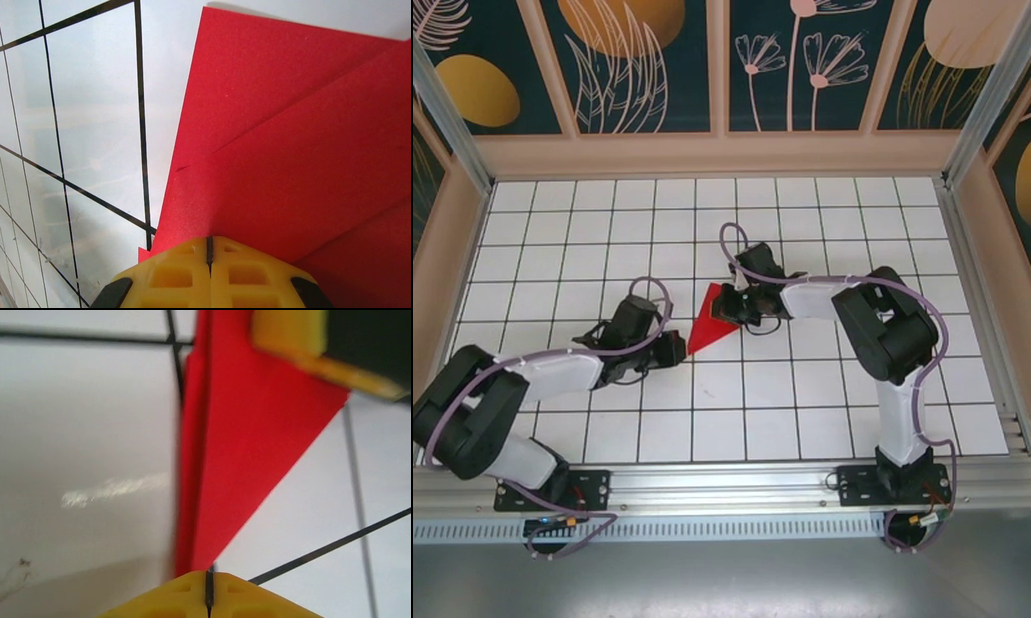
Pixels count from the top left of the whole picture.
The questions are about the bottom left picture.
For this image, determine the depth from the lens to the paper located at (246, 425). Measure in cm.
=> 13.4 centimetres.
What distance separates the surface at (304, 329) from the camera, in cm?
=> 11.1 centimetres.
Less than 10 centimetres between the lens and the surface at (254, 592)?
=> Yes.
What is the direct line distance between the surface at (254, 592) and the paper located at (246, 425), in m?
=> 0.075 metres.
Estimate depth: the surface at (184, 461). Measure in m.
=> 0.117 metres.
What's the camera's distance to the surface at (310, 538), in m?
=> 0.151 metres.
